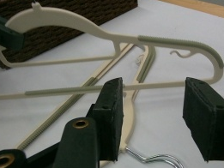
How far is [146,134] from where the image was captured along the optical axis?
0.237 meters

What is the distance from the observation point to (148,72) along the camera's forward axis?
12.52 inches

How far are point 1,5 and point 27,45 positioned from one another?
8.2 centimetres

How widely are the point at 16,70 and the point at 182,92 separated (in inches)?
13.19

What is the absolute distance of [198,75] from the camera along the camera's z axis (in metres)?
0.285

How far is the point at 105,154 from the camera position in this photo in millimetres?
80

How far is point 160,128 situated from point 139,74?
0.104m

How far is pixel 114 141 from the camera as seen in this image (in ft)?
0.258

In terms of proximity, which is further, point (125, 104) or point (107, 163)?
point (125, 104)

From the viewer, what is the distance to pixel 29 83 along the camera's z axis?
37.1cm

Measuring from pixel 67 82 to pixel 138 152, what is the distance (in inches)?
7.38

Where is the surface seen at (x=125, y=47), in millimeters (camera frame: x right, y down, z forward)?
(27, -73, 374)

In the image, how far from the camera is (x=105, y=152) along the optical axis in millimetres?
80

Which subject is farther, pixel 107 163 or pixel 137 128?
pixel 137 128

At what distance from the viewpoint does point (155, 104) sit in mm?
266

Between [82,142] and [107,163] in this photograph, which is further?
[107,163]

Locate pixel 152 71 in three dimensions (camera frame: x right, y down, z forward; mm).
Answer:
(70, -22, 317)
